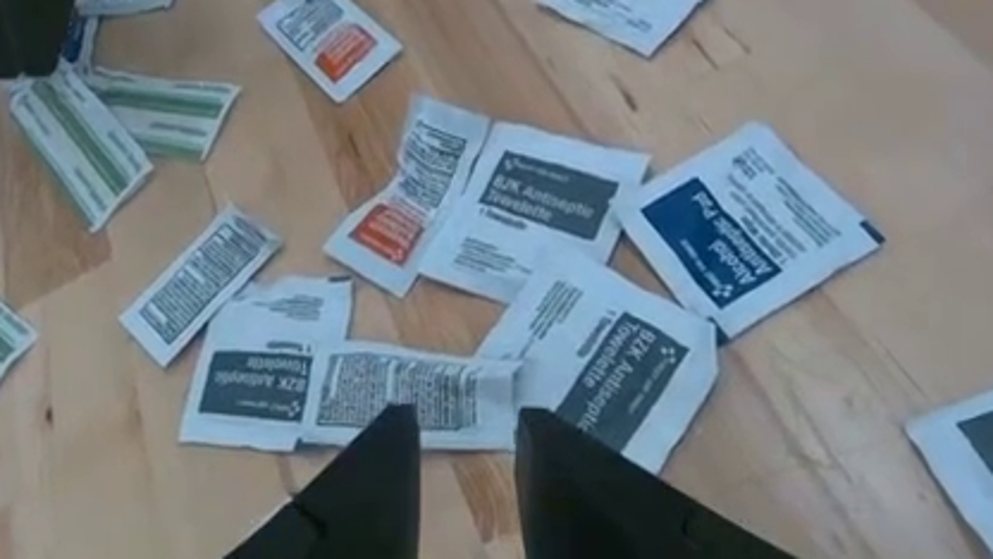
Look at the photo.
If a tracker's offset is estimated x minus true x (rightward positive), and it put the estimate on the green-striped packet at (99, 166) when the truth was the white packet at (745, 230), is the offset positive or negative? Negative.
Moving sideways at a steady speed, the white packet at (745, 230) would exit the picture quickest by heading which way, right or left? Right.
